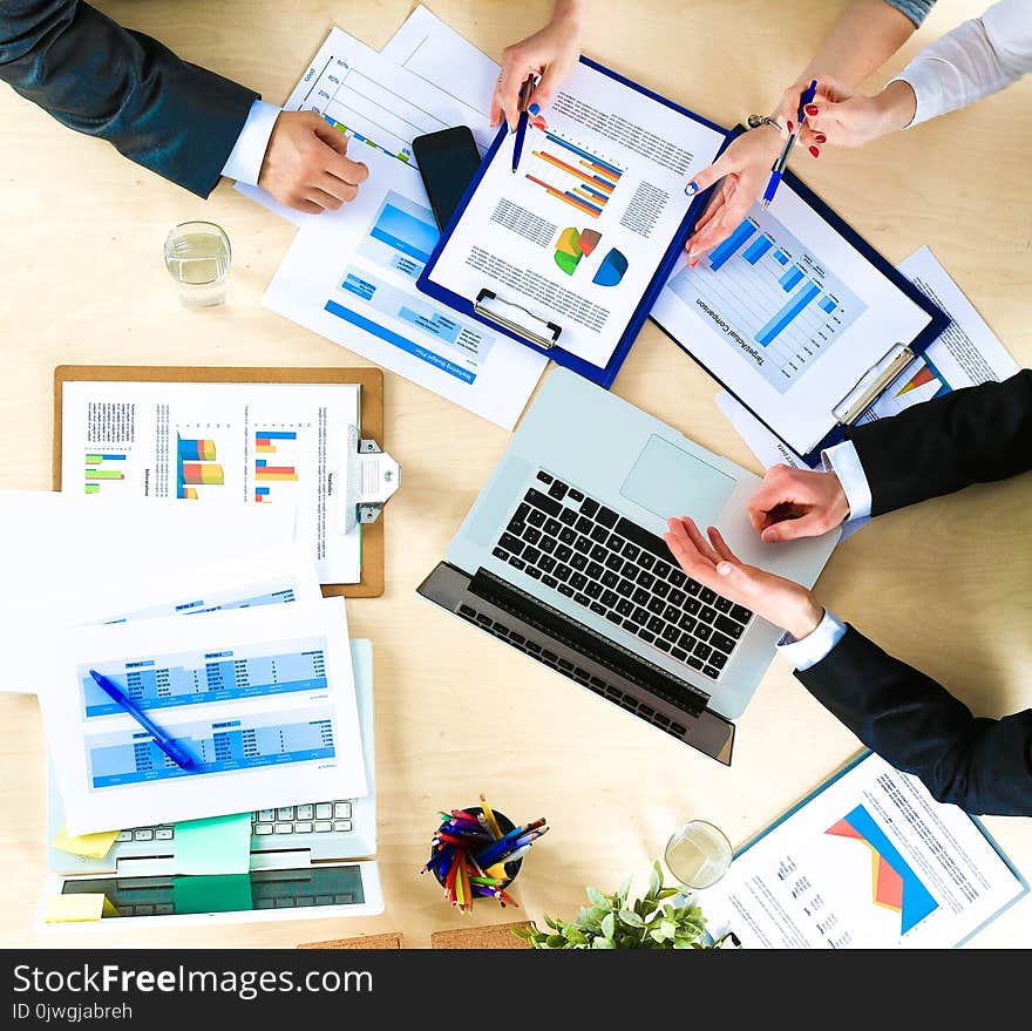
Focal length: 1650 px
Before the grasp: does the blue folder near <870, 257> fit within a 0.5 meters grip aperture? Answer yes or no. yes
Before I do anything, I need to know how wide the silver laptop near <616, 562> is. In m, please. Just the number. 0.35
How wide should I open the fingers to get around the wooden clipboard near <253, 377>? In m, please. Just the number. 0.23
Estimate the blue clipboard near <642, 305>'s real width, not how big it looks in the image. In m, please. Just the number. 0.23
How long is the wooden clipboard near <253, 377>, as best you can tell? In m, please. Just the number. 0.36
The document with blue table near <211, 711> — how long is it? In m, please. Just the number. 0.30
